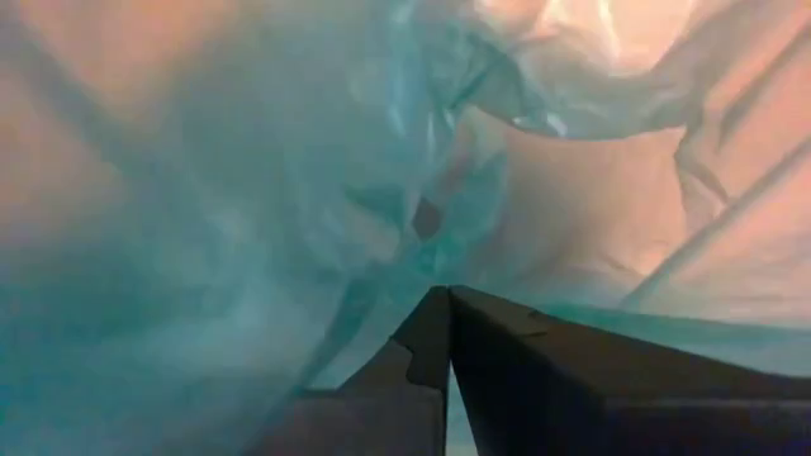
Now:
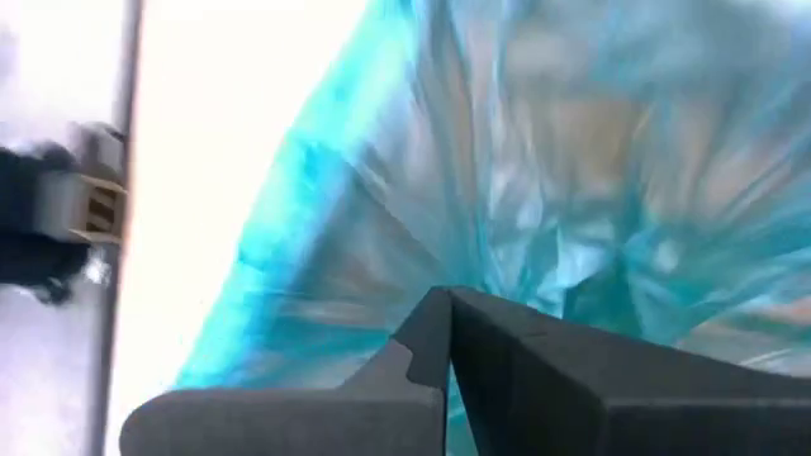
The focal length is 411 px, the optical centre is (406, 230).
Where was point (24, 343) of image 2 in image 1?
out of view
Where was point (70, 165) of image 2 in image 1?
out of view
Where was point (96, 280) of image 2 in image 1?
out of view
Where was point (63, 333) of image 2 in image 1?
out of view
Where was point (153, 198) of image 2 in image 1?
out of view
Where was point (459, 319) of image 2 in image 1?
on the gripper
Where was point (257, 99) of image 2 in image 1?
out of view
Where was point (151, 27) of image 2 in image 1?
out of view
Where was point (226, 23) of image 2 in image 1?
out of view
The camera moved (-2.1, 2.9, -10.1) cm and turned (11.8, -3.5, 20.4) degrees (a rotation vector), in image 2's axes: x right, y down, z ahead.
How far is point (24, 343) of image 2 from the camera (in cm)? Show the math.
In image 1: out of view, so can't triangulate
Depth by eye: about 34.4 cm
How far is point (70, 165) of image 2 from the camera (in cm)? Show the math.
In image 1: out of view, so can't triangulate
Depth by eye: about 30.4 cm
